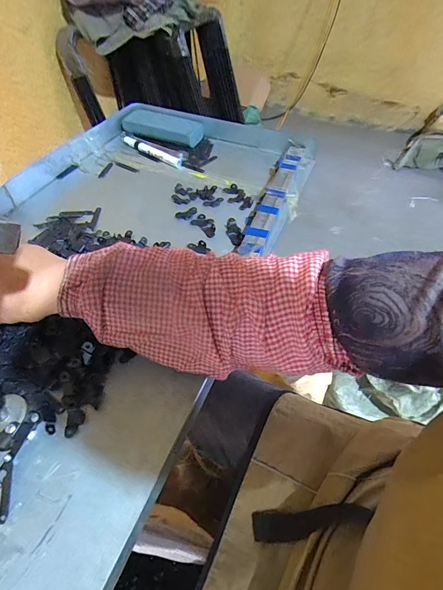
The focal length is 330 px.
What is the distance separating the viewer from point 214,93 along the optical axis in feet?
5.516

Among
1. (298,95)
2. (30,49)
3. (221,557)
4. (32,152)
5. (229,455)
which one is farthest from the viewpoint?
(298,95)

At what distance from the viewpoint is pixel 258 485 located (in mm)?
463

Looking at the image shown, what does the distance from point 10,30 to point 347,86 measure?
194.9 cm

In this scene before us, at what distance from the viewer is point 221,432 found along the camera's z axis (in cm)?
50.7

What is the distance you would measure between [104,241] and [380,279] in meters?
0.361

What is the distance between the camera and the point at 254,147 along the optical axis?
25.23 inches

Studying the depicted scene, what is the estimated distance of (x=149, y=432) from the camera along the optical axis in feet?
1.003

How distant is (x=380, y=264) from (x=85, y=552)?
0.318m

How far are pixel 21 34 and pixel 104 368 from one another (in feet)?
4.302

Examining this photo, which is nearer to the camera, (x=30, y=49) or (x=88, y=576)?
(x=88, y=576)

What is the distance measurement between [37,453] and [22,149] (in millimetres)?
1323

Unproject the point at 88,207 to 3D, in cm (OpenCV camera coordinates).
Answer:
(-21.2, -14.0, 52.2)

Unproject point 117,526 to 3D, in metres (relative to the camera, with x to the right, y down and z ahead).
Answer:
(-0.083, 0.185, 0.262)

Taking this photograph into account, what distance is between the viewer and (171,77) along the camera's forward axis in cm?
135.3

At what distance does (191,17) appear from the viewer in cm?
126.6

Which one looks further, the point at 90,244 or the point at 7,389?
the point at 90,244

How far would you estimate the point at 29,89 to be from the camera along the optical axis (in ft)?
3.890

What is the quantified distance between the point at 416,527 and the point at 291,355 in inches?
5.53

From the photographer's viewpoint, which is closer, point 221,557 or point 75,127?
point 221,557

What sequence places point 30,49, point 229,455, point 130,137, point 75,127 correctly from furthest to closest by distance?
point 75,127 > point 30,49 > point 130,137 > point 229,455

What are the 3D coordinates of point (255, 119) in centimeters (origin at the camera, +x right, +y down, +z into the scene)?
(18.3, -95.4, 179.1)

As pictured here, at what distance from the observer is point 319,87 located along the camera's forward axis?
7.382 ft
